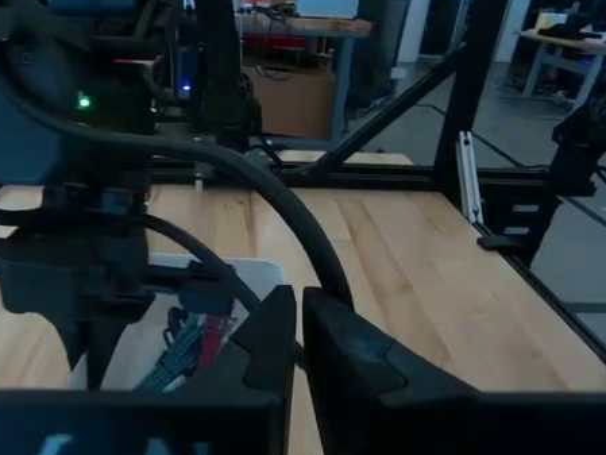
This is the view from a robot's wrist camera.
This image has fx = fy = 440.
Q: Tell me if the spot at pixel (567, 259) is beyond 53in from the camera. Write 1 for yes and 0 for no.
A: 1
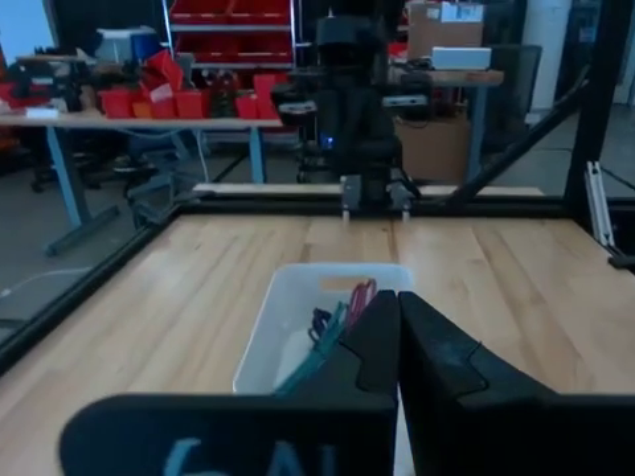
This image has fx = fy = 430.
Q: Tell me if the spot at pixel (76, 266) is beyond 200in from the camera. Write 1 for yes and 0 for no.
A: 0
